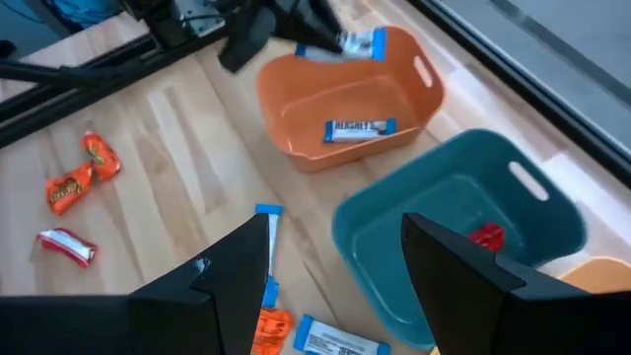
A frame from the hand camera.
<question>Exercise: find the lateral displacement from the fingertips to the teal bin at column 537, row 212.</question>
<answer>0.216 meters right.</answer>
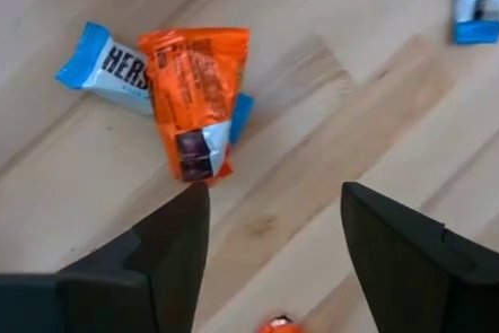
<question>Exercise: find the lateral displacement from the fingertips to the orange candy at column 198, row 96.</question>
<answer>0.031 meters left.</answer>
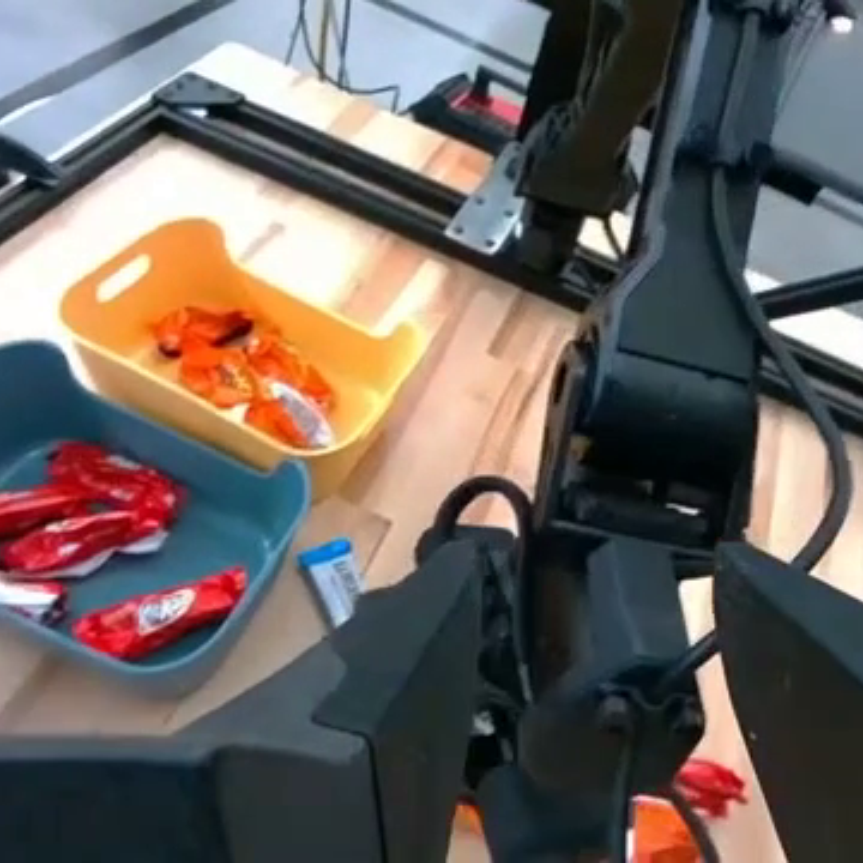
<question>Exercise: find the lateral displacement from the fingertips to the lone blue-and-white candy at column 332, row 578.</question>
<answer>0.131 meters left.</answer>
